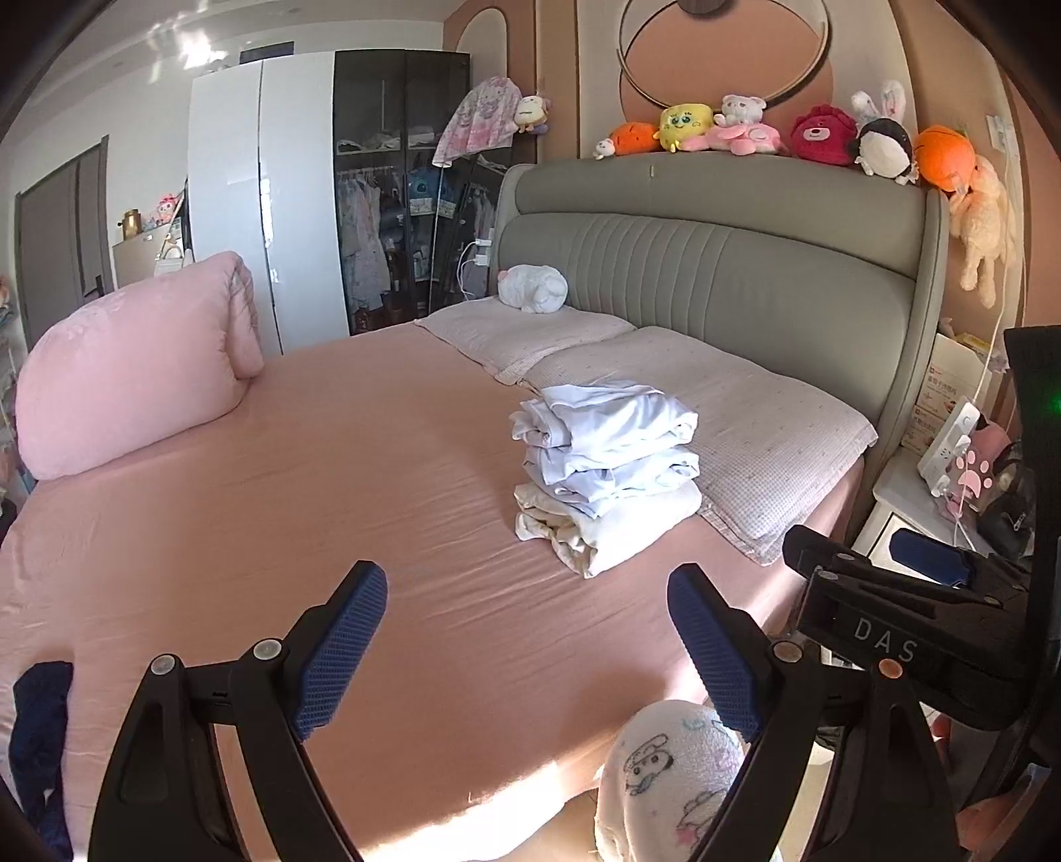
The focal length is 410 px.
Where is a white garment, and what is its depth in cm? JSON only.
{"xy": [591, 546], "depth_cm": 40.1}
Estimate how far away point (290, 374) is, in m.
1.056
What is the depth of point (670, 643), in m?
0.359
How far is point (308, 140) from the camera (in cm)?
138.7
